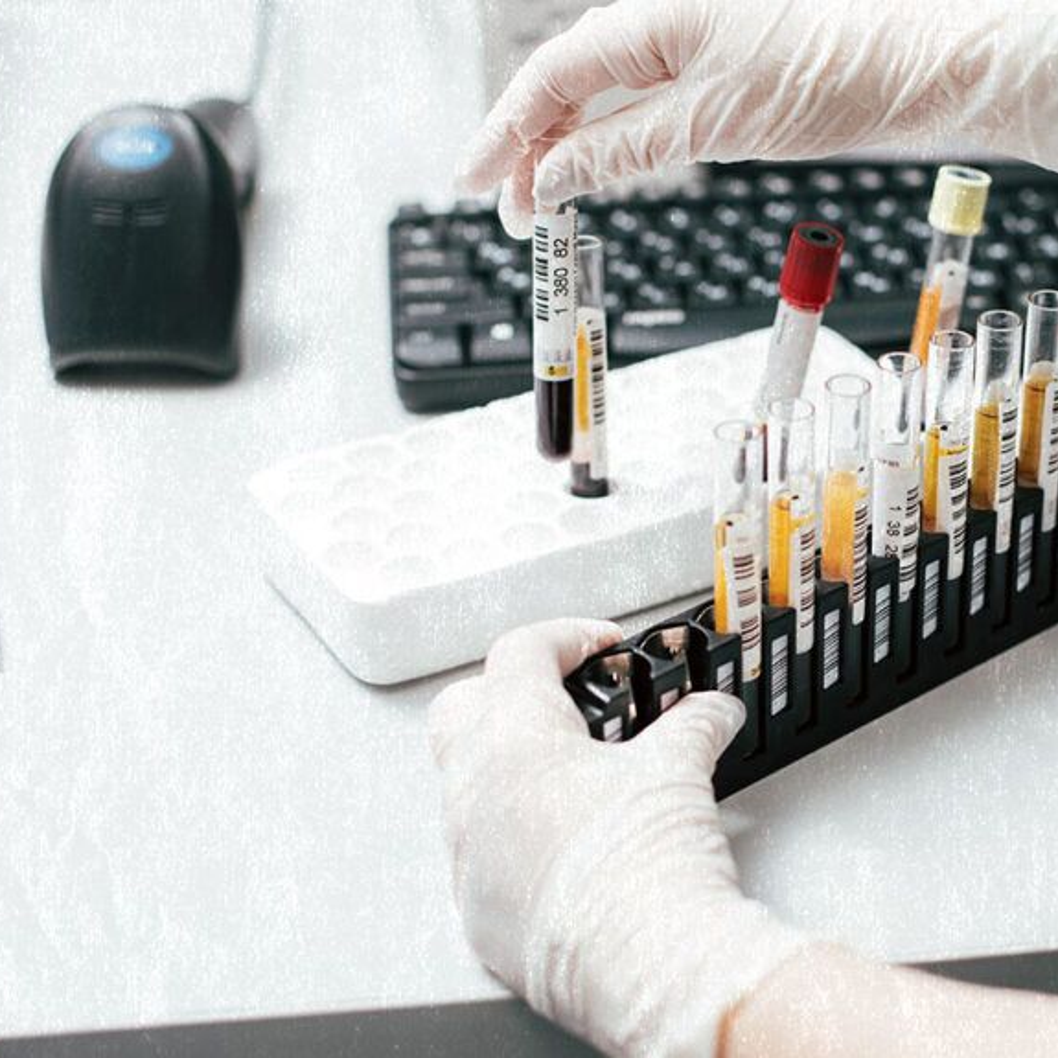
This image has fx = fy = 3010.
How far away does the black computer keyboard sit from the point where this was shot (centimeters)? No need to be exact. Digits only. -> 112
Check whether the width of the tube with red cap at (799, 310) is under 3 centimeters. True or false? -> True
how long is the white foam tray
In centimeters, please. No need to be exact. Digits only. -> 20
